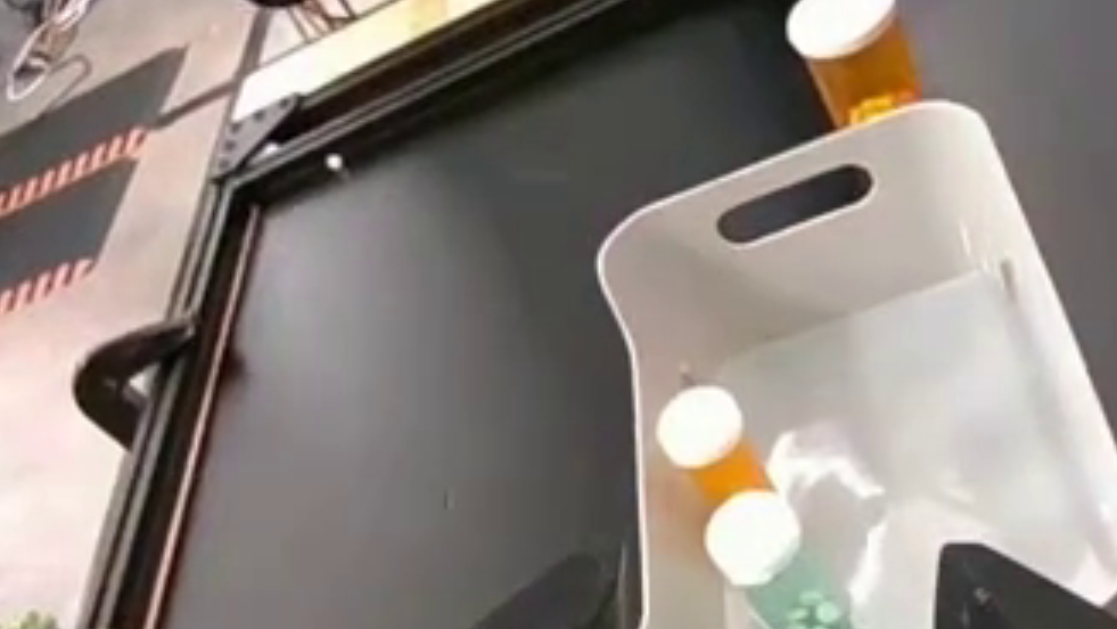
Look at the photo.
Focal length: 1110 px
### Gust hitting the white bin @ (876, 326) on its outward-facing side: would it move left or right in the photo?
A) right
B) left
B

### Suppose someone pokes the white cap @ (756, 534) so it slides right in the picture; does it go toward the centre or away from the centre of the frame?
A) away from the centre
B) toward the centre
A

